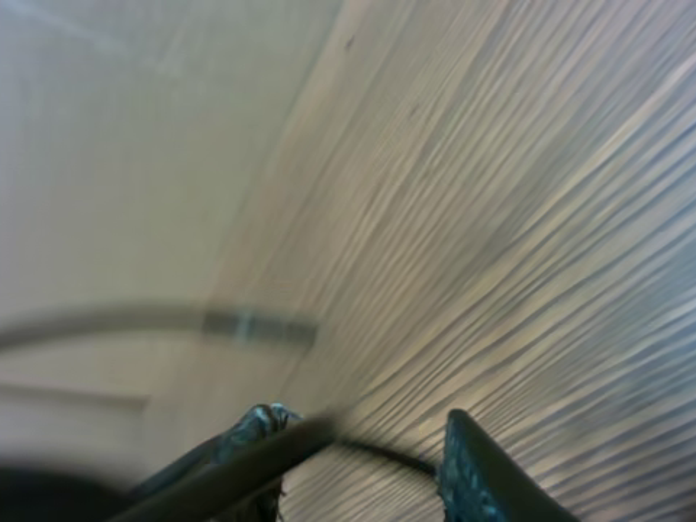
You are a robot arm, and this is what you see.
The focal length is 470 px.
Query: Estimate the extra distance from the camera to the point at column 125, row 456 compared with the point at column 25, row 105. Roughly is fine.
Result: around 401 millimetres
Query: From this vantage point, how far off is the point at column 36, row 442? Roughly is fine.
Result: around 839 millimetres
Query: which is deeper the point at column 503, row 500 or the point at column 142, row 203
Result: the point at column 142, row 203
Query: When you look at this picture and think about how far things are from the camera, which would you say is nearer, the point at column 370, row 342 or the point at column 558, row 176?
Result: the point at column 558, row 176
